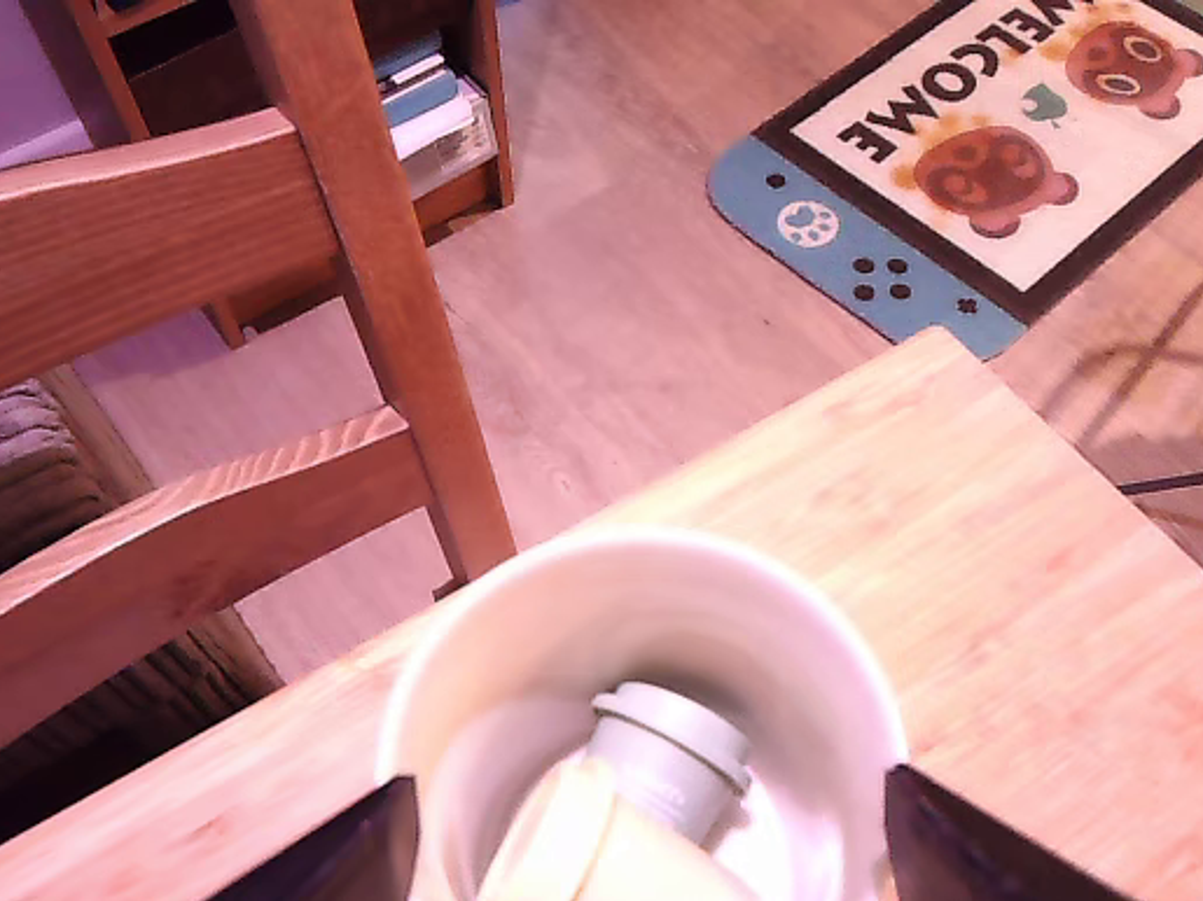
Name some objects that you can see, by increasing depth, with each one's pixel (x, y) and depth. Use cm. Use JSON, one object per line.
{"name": "gray cup", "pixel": [669, 755], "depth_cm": 19.1}
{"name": "book", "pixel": [437, 87], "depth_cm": 115.6}

